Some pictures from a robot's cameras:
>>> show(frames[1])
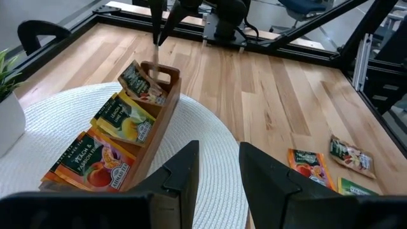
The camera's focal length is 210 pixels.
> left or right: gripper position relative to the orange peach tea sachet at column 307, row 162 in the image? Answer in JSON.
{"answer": "left"}
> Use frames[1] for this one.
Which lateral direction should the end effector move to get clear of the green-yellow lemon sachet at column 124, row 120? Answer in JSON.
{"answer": "right"}
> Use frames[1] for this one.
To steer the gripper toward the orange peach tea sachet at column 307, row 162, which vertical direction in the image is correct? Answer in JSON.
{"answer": "down"}
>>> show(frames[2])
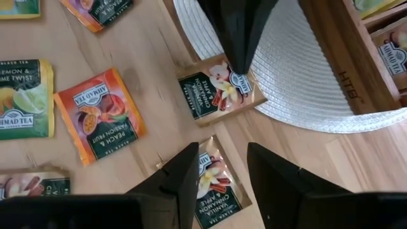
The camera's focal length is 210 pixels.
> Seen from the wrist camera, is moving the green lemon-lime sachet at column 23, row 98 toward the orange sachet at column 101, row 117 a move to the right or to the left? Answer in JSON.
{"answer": "right"}
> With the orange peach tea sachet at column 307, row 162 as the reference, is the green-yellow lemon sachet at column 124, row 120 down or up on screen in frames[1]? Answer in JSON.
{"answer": "up"}
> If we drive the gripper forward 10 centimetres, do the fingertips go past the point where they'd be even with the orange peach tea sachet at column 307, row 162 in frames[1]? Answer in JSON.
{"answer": false}
